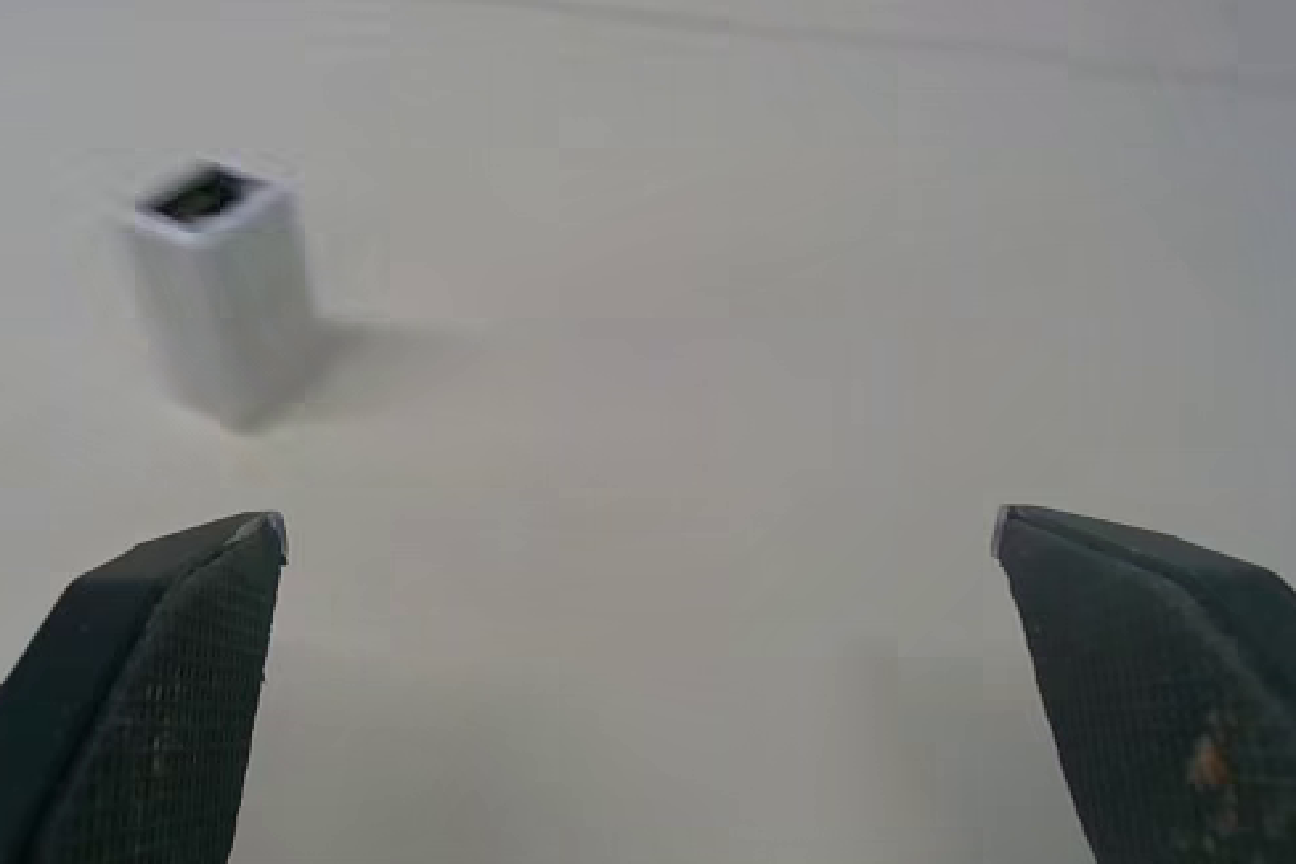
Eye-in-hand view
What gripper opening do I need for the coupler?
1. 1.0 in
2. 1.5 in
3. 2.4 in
1. 1.0 in
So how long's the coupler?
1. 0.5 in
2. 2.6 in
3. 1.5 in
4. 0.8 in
3. 1.5 in
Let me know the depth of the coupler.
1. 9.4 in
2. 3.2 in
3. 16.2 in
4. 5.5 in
4. 5.5 in
